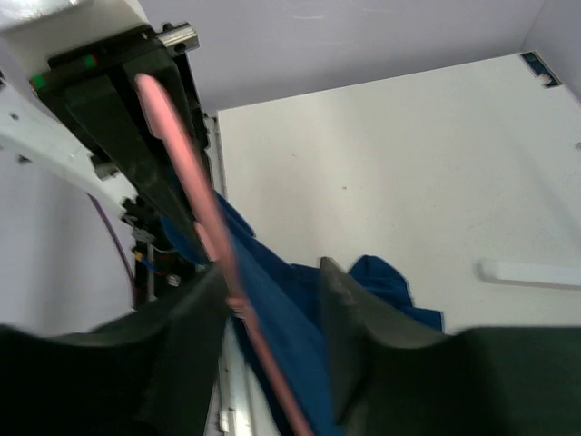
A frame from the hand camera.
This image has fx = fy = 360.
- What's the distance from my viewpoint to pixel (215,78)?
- 71.4 cm
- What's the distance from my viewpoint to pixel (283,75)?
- 73.9 cm
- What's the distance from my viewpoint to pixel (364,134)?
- 68.1 cm
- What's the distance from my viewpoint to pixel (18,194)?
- 67.7 cm
